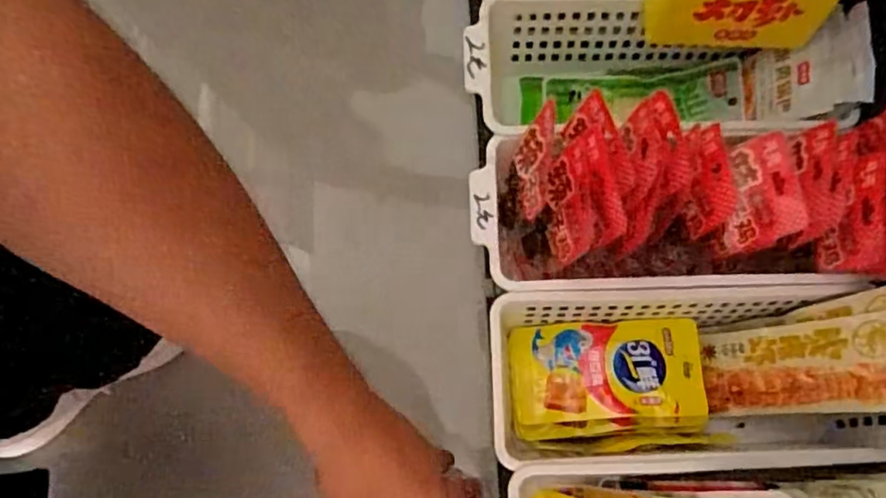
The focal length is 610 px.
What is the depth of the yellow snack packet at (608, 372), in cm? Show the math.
Edges: (509, 387), (703, 369)
Actual size ≈ 15.2 cm
Size in the image = √((703 − 509)² + (387 − 369)²) = 195 px
Distance = focal length × actual size / size in the image = 610 × 15.2 / 195 = 47.5 cm
